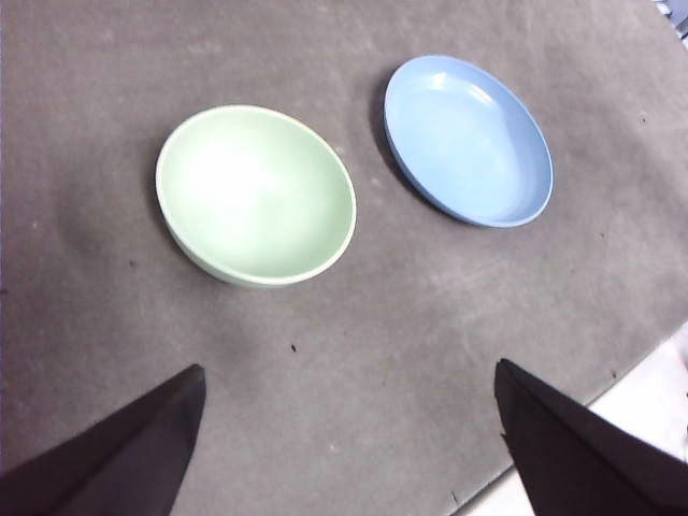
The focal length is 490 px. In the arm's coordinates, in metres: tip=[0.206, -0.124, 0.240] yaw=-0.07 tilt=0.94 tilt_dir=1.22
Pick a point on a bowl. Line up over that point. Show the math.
Bowl: pixel (255, 196)
Going straight down, the gripper lands at: (226, 478)
Error right in the image ≈ -0.007 m (as if seen from straight overhead; perspective puts the point's pixel right of the landing spot)
Error up in the image ≈ 0.199 m
Image right, in the arm's axes = (cos(yaw), sin(yaw)) = (cos(-0.07), sin(-0.07)) = (0.998, -0.070)
Image up, in the arm's axes = (-sin(yaw), cos(yaw)) = (0.070, 0.998)
Move = error right * image right + error up * image up = -0.007 * (0.998, -0.070) + 0.199 * (0.070, 0.998) = (0.007, 0.199) m
Target = tip + move = (0.206, -0.124) + (0.007, 0.199) = (0.213, 0.075) m
Length of the move = sqrt(0.007^2 + 0.199^2) = 0.199 m
Lined up already (within 0.02 m)? 0.199 >= 0.02, so no
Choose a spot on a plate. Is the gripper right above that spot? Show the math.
Plate: pixel (469, 141)
Going straight down, the gripper lands at: (226, 478)
Error right in the image ≈ 0.210 m
Error up in the image ≈ 0.336 m
Image right, in the arm's axes = (cos(yaw), sin(yaw)) = (cos(-0.07), sin(-0.07)) = (0.998, -0.070)
Image up, in the arm's axes = (-sin(yaw), cos(yaw)) = (0.070, 0.998)
Move = error right * image right + error up * image up = 0.210 * (0.998, -0.070) + 0.336 * (0.070, 0.998) = (0.233, 0.321) m
Target = tip + move = (0.206, -0.124) + (0.233, 0.321) = (0.439, 0.197) m
Length of the move = sqrt(0.233^2 + 0.321^2) = 0.397 m
Lined up (within 0.02 m)? 0.397 >= 0.02, so no
